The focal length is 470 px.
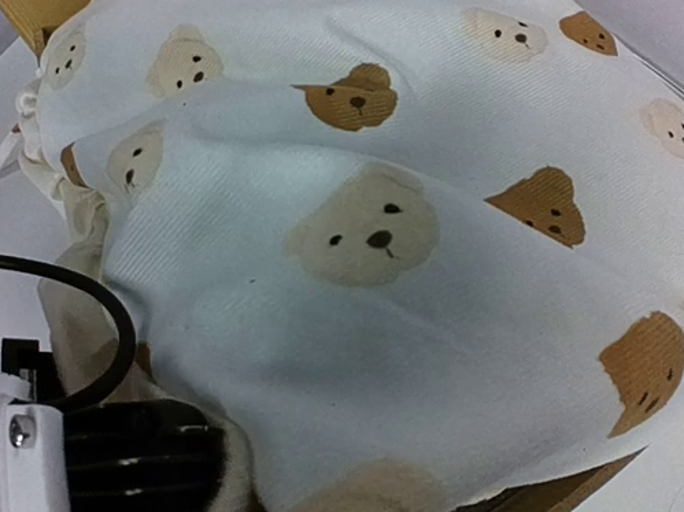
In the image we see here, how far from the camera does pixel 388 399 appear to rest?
0.100m

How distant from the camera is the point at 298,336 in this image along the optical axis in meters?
0.109

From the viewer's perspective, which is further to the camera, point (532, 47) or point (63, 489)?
point (532, 47)

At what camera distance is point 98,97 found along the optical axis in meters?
0.189

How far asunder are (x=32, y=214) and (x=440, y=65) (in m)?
0.376

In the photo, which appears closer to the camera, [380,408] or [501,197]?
[380,408]

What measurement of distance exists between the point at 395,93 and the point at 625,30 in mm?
443

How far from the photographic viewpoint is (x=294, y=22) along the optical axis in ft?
0.579

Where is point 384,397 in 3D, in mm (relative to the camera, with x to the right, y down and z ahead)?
(9, 31, 100)

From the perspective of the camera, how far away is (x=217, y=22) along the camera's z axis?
18.0 centimetres

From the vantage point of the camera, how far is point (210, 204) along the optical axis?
0.427ft

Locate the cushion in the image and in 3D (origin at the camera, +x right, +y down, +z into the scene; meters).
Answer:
(374, 229), at (0.009, -0.007, 0.131)

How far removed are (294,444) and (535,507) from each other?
0.191m

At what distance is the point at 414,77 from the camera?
17.8cm

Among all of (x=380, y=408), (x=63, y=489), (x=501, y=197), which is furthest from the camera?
(x=501, y=197)

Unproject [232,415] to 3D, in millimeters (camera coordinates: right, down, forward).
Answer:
(-23, 33, 92)

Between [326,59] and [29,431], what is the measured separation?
0.160 meters

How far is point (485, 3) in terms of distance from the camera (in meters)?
0.200
